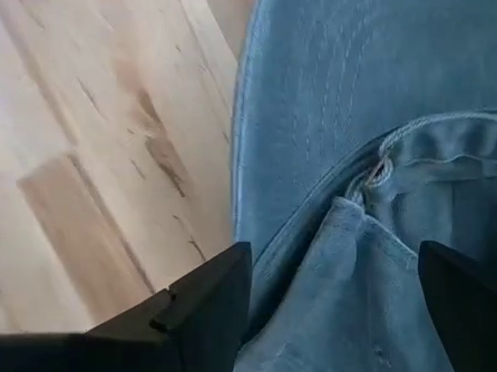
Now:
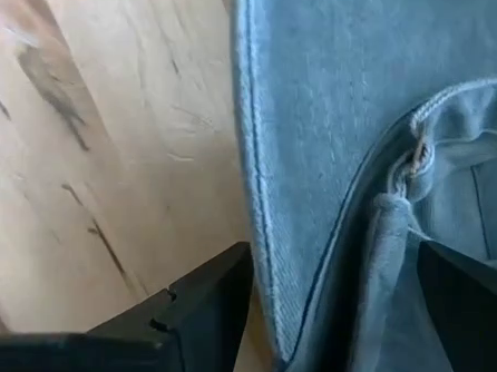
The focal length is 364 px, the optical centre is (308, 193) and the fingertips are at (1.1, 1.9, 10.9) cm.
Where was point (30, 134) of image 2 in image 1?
[155, 187]
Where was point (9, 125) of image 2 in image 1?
[145, 183]
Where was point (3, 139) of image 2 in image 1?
[142, 191]
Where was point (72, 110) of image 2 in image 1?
[175, 173]
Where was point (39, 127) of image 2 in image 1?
[159, 183]
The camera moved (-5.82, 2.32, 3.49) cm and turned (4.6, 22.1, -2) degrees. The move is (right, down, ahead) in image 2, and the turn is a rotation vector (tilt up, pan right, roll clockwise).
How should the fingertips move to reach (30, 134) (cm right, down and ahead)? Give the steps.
In image 1: (155, 187)
Lens distortion: small
Without the rotation = (155, 187) rotated by (-4.6, -22.1, 2) degrees = (-55, 209)
Parallax in x = -55 - 30 = -85 px
Pixels from centre = -55 - 308 = -363 px
Depth = (focal length * move right - pixels from centre * move ahead) / parallax = (364 * (-5.82) - (-363) * 3.49) / (-85) = (-2118.48 - (-1266.87)) / (-85) = -851.61 / (-85) = 10.0 cm
Right of the camera = (x - centre x) * depth / focal length = (30 - 308) * 10.0 / 364 = -7.6 cm
Down from the camera = (y - centre y) * depth / focal length = (134 - 193) * 10.0 / 364 = -1.6 cm
Offset = (right, down, depth) - fingertips = (-7.6, -1.6, 10.0) - (1.1, 1.9, 10.9) = (-8.7, -3.5, -0.9) cm
If I closed now, would that point be between the fingertips? no
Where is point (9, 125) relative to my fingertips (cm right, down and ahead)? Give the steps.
In image 1: (145, 183)
Lens distortion: small
Without the rotation = (145, 183) rotated by (-4.6, -22.1, 2) degrees = (-72, 204)
Parallax in x = -72 - 9 = -81 px
Pixels from centre = -72 - 308 = -380 px
Depth = (focal length * move right - pixels from centre * move ahead) / parallax = (364 * (-5.82) - (-380) * 3.49) / (-81) = (-2118.48 - (-1326.2)) / (-81) = -792.28 / (-81) = 9.8 cm
Right of the camera = (x - centre x) * depth / focal length = (9 - 308) * 9.8 / 364 = -8.1 cm
Down from the camera = (y - centre y) * depth / focal length = (125 - 193) * 9.8 / 364 = -1.8 cm
Offset = (right, down, depth) - fingertips = (-8.1, -1.8, 9.8) - (1.1, 1.9, 10.9) = (-9.2, -3.7, -1.1) cm
If I closed now, would that point be between the fingertips? no
